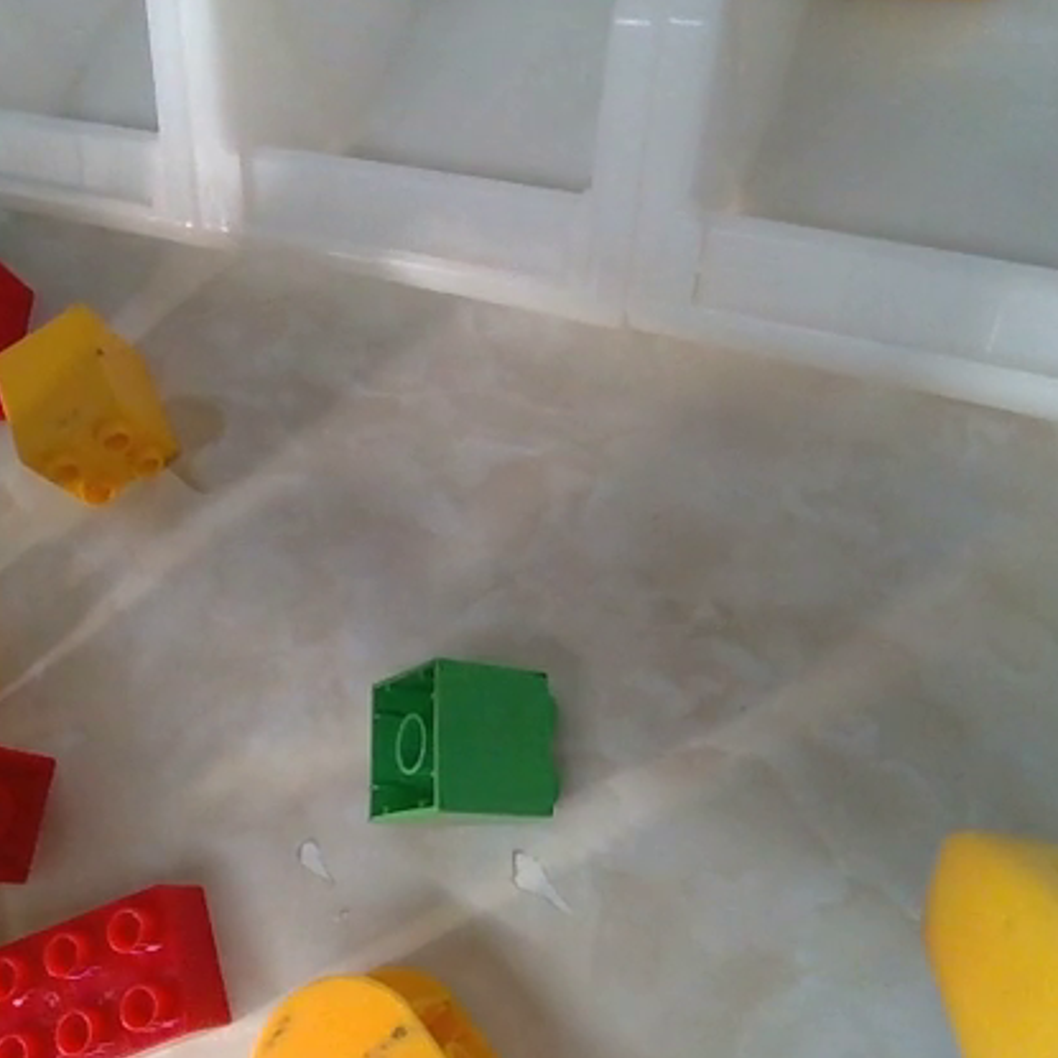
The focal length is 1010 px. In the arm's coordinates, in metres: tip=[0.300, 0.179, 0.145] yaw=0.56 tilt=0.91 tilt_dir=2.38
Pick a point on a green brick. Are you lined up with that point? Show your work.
Green brick: pixel (462, 740)
Going straight down, the gripper lands at: (623, 927)
Offset right in the picture ≈ -0.026 m
Offset up in the picture ≈ 0.035 m
Picture right, in the arm's axes = (cos(yaw), sin(yaw)) = (cos(0.56), sin(0.56)) = (0.847, 0.531)
Picture up, in the arm's axes = (-sin(yaw), cos(yaw)) = (-0.531, 0.847)
Move = offset right · picture right + offset up · picture up = -0.026 · (0.847, 0.531) + 0.035 · (-0.531, 0.847) = (-0.041, 0.016) m
Goal = tip + move = (0.300, 0.179) + (-0.041, 0.016) = (0.259, 0.195) m
Length of the move = √((-0.041)² + 0.016²) = 0.044 m
Lined up (within 0.02 m)? 0.044 ≥ 0.02, so no
